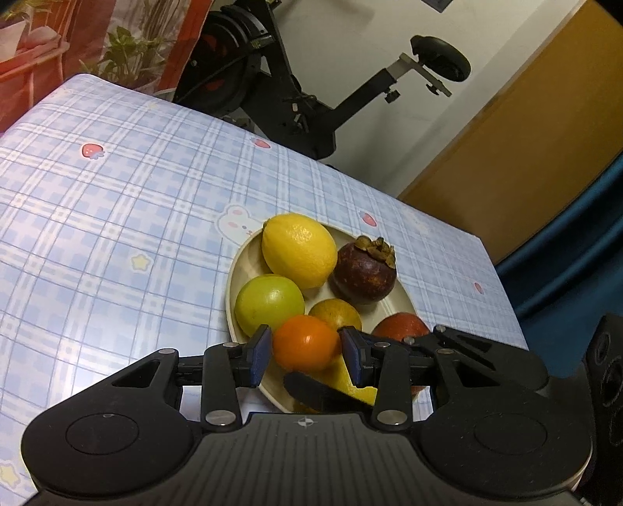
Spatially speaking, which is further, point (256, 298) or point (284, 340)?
point (256, 298)

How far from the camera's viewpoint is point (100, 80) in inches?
10.37

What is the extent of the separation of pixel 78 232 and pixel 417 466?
237 millimetres

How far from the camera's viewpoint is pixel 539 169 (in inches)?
18.55

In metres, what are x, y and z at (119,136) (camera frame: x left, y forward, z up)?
(0.201, 0.235, 0.140)

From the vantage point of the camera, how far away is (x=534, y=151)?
1.496 feet

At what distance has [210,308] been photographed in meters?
0.199

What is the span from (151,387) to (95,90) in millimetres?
398

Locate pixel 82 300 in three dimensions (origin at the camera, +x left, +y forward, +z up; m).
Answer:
(0.148, 0.146, -0.020)

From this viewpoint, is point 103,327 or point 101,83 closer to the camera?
point 103,327

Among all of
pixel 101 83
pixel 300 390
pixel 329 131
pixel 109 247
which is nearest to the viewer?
pixel 300 390

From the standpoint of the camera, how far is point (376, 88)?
0.751m

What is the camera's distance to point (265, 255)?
0.227 m

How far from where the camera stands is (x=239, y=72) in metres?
0.850

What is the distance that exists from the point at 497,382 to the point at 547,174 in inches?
26.11

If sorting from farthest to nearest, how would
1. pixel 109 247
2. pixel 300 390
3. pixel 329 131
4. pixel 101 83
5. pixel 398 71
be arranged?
pixel 329 131, pixel 398 71, pixel 101 83, pixel 109 247, pixel 300 390

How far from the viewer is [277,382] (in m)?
0.183

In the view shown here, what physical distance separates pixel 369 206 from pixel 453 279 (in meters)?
0.182

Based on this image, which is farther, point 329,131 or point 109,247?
point 329,131

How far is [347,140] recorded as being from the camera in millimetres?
1156

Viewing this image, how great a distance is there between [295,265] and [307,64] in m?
1.210

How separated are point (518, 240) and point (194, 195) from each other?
27.68 inches

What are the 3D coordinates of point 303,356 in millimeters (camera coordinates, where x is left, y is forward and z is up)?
(4, 148, -45)
